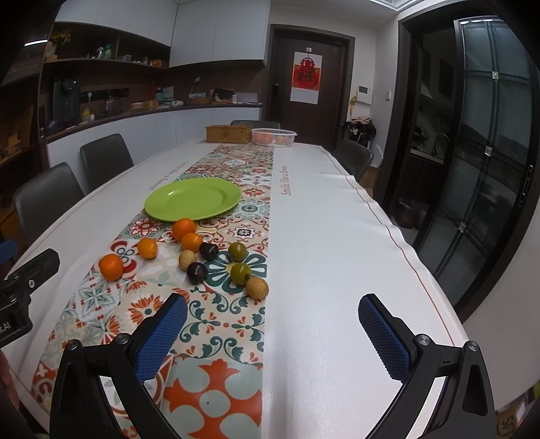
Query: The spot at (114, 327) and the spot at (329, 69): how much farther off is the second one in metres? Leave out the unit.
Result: 1.69
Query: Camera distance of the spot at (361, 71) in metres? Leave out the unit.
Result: 1.69
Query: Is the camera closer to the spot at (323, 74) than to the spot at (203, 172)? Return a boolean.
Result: false
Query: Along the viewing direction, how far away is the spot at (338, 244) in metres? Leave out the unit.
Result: 0.36
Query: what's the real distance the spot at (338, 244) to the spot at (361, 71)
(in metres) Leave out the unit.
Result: 2.46
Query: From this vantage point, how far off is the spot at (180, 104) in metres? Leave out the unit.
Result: 1.80
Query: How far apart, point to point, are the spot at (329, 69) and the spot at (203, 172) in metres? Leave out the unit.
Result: 2.33
